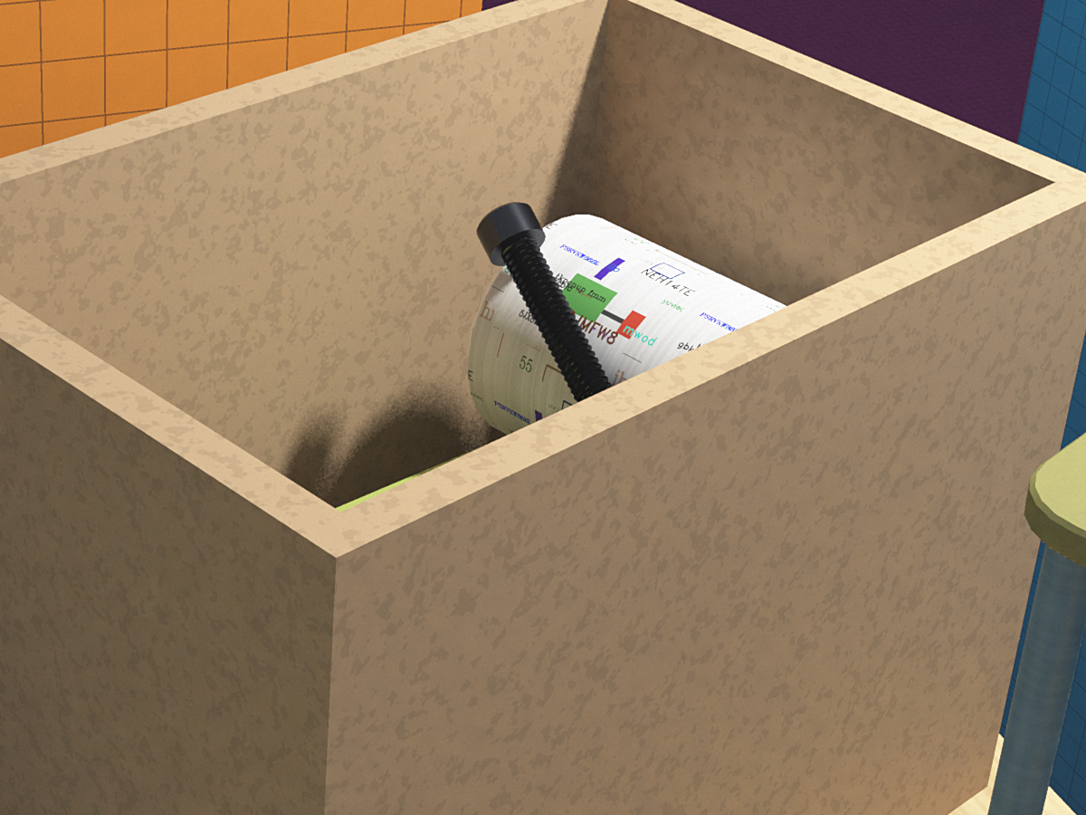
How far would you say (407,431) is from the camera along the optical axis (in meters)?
0.847

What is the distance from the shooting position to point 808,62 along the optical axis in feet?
2.597

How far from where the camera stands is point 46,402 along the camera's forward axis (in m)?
0.600

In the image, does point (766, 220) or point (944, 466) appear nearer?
point (944, 466)

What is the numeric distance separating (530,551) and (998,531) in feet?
0.746

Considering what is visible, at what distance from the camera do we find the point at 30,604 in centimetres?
63.6

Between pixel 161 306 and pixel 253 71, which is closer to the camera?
pixel 161 306

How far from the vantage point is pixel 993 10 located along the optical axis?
3.557 metres

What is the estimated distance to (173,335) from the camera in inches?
29.40

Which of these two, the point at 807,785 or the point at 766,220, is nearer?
the point at 807,785

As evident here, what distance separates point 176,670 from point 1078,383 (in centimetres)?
75.2

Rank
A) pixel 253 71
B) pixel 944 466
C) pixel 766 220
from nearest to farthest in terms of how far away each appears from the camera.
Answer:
pixel 944 466 < pixel 766 220 < pixel 253 71

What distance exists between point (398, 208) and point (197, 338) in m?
0.082

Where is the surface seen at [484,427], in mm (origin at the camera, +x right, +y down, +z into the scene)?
(-20, 7, 878)

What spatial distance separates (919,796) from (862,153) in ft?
0.669

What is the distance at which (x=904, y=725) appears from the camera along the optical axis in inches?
30.55

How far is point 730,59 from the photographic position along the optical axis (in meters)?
0.802

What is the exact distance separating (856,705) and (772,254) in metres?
0.154

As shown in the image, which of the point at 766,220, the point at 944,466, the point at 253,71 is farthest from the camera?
the point at 253,71

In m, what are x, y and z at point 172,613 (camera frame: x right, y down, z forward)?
(-0.086, 0.048, 0.590)

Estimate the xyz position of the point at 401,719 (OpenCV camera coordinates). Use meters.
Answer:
(-0.032, 0.071, 0.579)

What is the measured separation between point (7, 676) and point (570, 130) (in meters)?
0.288

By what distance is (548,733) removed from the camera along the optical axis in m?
0.628
